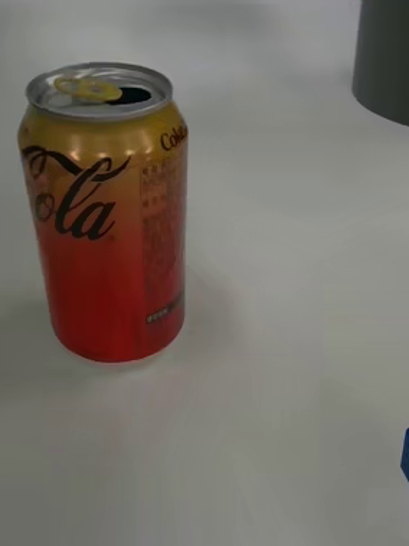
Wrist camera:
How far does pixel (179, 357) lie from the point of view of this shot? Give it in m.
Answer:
0.270 m
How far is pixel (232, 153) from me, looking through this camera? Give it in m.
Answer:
0.443 m
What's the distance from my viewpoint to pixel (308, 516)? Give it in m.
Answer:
0.212 m
